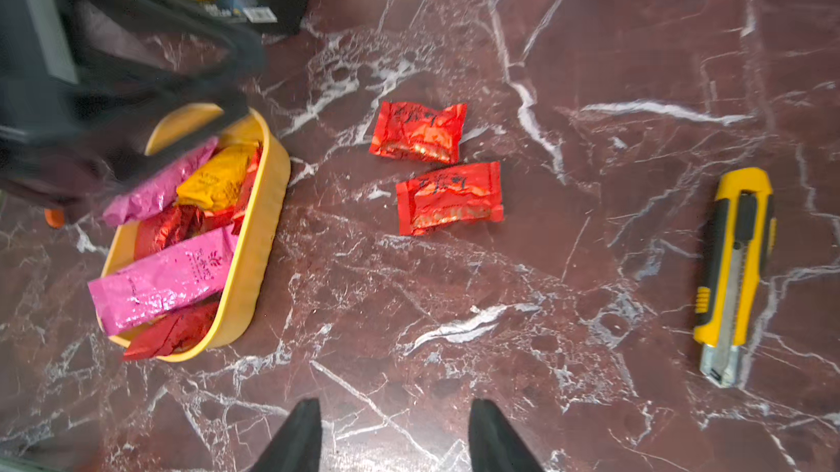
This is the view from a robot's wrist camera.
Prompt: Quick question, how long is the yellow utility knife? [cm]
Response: Estimated 15.5 cm.

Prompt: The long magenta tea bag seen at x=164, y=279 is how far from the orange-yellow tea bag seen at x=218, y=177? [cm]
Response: Looks like 10.7 cm.

